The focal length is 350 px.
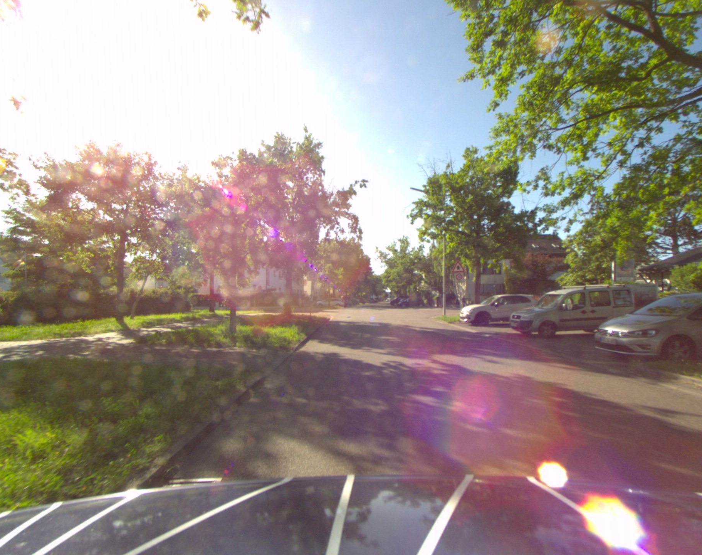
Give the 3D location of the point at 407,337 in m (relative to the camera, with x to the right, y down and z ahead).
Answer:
(2.23, 2.38, 13.64)

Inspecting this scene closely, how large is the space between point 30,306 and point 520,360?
26.4 m

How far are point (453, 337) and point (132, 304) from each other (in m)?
25.9

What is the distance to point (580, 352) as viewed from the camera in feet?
33.4

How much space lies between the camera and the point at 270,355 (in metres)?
9.88

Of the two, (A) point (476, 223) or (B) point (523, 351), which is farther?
(A) point (476, 223)

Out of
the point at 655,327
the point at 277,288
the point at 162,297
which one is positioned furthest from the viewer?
the point at 277,288

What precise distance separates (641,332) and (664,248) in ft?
141

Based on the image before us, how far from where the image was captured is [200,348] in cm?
1056

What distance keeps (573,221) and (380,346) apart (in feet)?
23.0

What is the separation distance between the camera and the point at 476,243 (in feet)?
68.5

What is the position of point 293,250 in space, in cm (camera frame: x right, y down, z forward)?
(-356, -160, 2158)

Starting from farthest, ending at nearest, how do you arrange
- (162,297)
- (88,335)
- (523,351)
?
1. (162,297)
2. (88,335)
3. (523,351)

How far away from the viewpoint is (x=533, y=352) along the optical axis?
1018cm

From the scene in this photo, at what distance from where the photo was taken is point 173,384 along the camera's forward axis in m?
6.17

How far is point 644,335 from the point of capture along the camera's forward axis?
7469mm

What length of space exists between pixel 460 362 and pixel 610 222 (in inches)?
256

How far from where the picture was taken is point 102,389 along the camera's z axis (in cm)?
555

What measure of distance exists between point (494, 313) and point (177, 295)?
29.8 meters

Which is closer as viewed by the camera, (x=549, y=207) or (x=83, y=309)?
(x=549, y=207)

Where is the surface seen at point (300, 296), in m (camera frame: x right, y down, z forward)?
(-8.70, 3.29, 60.03)

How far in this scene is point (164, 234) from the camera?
52.9 feet

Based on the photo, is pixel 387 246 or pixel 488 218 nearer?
pixel 488 218
